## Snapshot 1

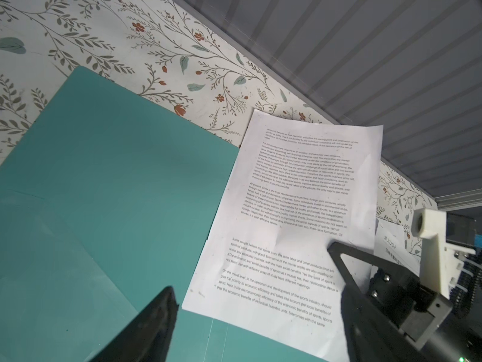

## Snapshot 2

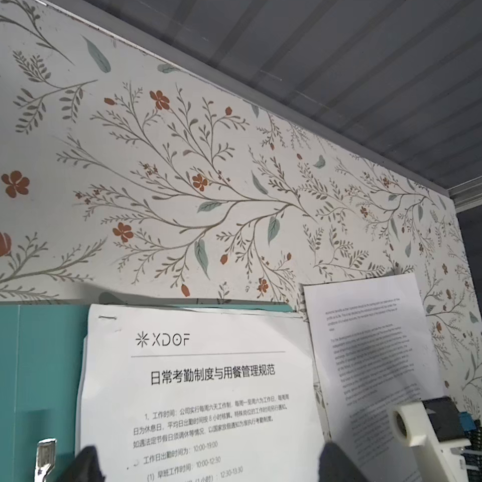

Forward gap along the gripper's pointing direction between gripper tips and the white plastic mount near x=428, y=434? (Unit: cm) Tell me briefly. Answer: About 12.6cm along the axis.
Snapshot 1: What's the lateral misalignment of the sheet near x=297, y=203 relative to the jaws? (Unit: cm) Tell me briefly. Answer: Roughly 6.1cm to the right.
